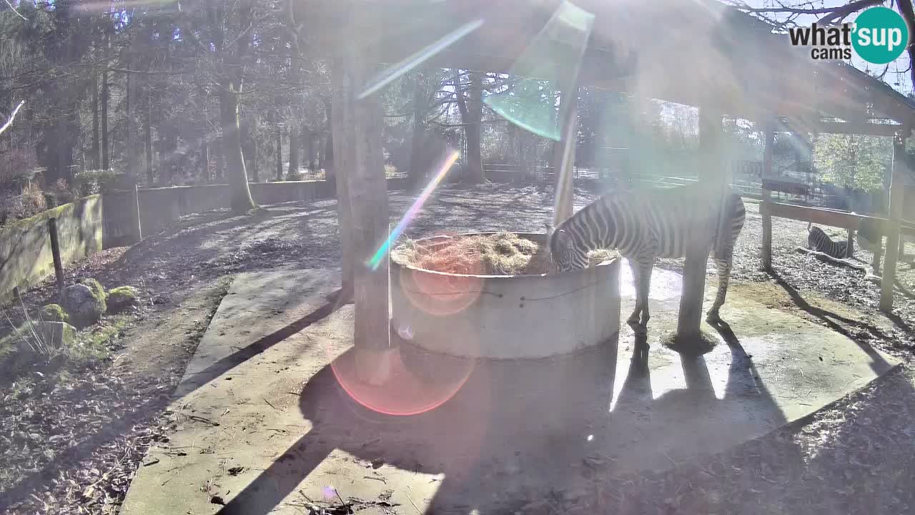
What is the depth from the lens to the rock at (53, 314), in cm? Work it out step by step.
Opposite edges: (39, 313), (68, 314)
Real size parallel to the image plane: about 35.3 cm
Apparent size = sqrt((68 - 39)^2 + (314 - 313)^2) = 29 px
Focal length: about 600 px
Distance = focal length * real size / apparent size = 600 * 35.3 / 29 = 730.3 cm
